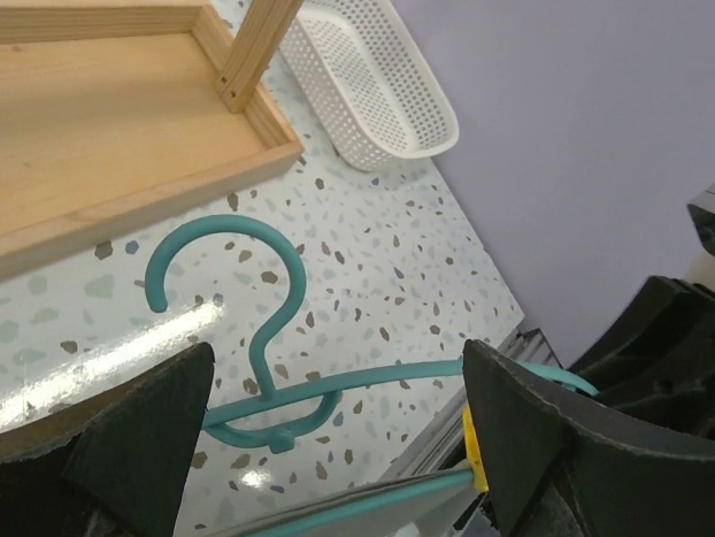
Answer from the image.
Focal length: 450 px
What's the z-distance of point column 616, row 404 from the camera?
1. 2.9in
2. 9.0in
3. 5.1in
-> 2.
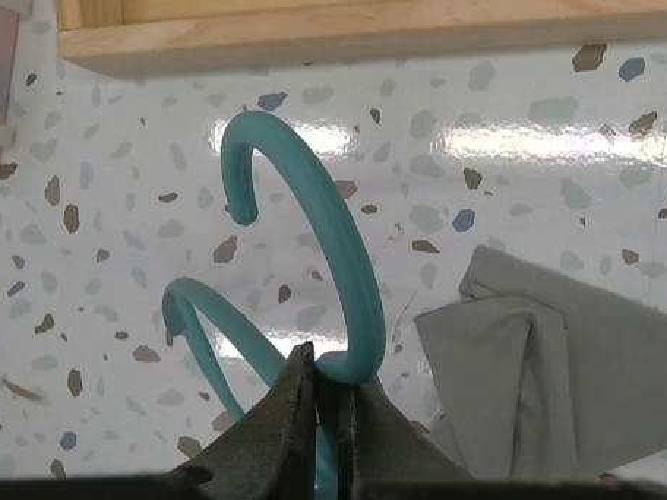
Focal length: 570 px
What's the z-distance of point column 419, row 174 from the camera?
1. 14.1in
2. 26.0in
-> 1.
